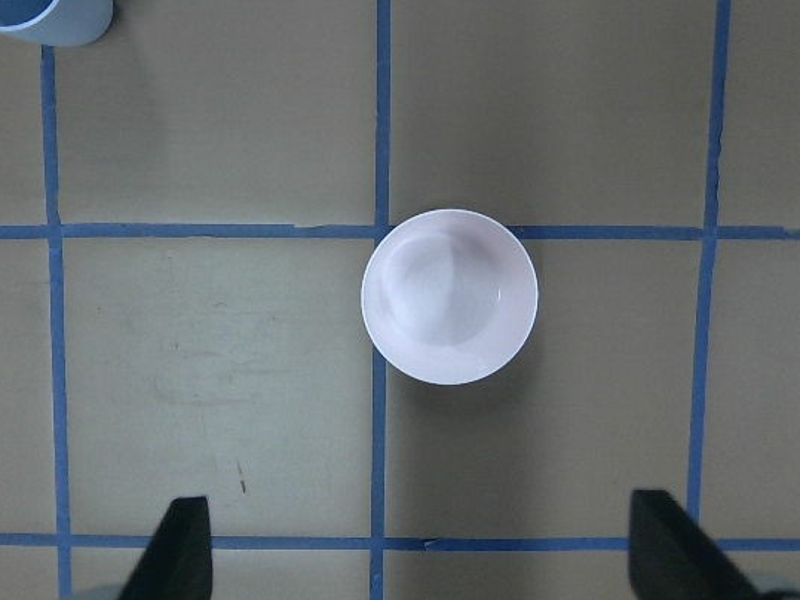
Operator: For a two-finger grasp, how wide is the pale pink bowl? Report lengths in centimetres. A rough figure will do.
Robot: 12
Operator: What distance is the pale pink bowl from the camera at? Report lengths in centimetres. A rough figure will do.
Robot: 51
